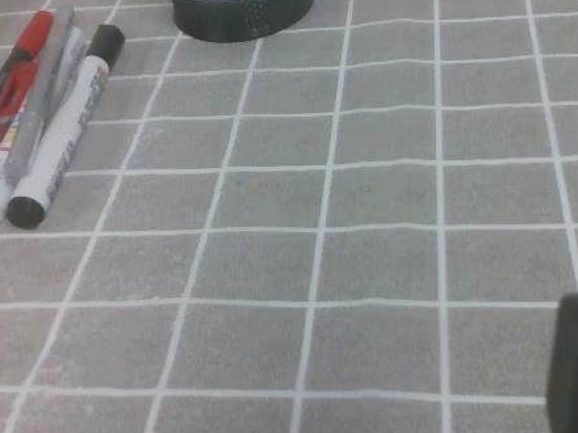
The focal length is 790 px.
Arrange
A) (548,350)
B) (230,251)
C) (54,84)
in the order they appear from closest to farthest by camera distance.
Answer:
(548,350)
(230,251)
(54,84)

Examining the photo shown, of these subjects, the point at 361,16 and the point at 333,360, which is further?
the point at 361,16

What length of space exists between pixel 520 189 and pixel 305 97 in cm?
11.9

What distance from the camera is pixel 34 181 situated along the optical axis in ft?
1.160

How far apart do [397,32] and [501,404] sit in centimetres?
22.8

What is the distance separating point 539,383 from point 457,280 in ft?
0.164

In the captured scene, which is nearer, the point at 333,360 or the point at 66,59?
the point at 333,360

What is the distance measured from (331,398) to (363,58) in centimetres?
20.0

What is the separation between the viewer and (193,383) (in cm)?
27.2

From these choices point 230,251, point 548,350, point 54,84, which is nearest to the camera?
point 548,350

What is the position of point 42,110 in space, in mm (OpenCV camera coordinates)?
(-120, -52, 392)

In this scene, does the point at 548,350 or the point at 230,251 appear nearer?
the point at 548,350

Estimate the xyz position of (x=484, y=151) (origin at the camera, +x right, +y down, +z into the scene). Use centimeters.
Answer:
(8.2, -2.8, 33.3)

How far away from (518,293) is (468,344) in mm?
28

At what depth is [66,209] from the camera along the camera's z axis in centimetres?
35.3

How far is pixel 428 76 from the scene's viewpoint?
37.9 centimetres

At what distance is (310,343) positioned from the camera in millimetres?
275

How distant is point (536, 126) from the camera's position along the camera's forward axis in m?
0.339

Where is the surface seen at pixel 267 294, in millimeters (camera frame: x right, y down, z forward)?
(-8, 29, 295)

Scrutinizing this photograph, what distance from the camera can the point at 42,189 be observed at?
0.352 m

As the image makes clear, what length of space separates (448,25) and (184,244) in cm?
18.7

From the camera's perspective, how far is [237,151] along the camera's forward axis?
14.25 inches

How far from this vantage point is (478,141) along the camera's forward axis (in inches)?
13.30
